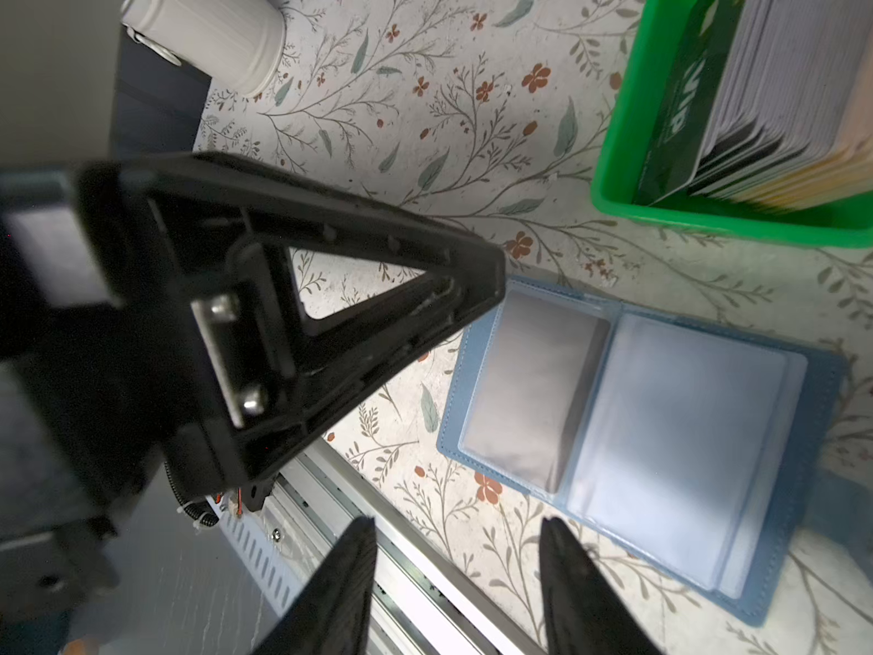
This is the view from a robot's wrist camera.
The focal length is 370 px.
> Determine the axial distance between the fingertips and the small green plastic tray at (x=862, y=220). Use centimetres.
5.7 centimetres.
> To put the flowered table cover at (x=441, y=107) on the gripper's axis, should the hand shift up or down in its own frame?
Move up.
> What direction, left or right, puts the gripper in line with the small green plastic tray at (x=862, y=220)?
Right for the small green plastic tray at (x=862, y=220).
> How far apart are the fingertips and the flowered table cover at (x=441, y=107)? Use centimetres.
Around 25.7 centimetres, I'd say.
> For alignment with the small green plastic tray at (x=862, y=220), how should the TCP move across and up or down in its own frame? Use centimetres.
It's 13.1 centimetres right and 6.2 centimetres up.
